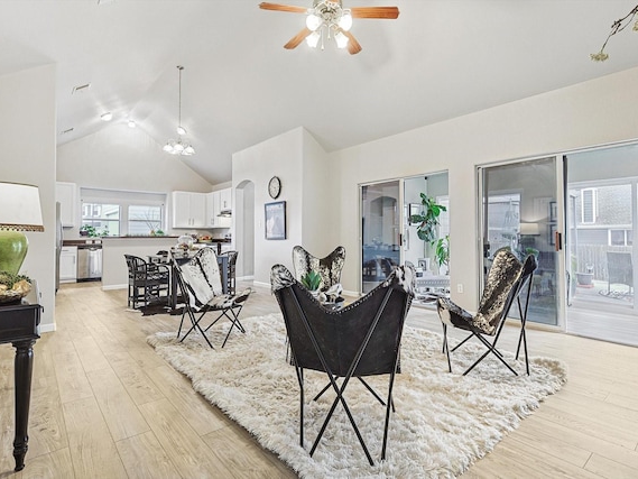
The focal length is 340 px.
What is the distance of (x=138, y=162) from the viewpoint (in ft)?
30.2

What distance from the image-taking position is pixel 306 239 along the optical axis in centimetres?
613

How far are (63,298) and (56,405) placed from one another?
4.55 metres

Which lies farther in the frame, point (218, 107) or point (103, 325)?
point (218, 107)

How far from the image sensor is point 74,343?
3438mm

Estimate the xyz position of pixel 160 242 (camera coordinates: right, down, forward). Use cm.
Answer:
(-336, 7, 738)

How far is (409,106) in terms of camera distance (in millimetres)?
4727

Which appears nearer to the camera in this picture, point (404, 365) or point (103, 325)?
point (404, 365)

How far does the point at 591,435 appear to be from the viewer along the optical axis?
1.81 metres

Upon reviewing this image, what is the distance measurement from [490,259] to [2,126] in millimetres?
5743

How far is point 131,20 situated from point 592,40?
4.46m

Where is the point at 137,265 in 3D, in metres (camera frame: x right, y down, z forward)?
(-2.65, 0.38, 5.07)

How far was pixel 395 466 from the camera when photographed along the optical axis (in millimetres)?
1529

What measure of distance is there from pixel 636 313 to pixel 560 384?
3.74 m

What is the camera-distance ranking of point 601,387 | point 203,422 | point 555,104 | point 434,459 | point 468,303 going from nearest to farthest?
point 434,459 → point 203,422 → point 601,387 → point 555,104 → point 468,303

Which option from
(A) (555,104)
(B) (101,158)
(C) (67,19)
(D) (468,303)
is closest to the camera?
(C) (67,19)

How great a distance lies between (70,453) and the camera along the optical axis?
170 cm

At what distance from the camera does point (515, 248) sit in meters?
4.20

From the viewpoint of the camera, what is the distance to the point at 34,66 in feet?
12.2

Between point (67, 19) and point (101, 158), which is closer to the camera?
point (67, 19)

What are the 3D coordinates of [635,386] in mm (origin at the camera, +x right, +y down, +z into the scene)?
(2262, 1050, 2411)

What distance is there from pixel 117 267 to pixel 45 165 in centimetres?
344

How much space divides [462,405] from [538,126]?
11.0 ft
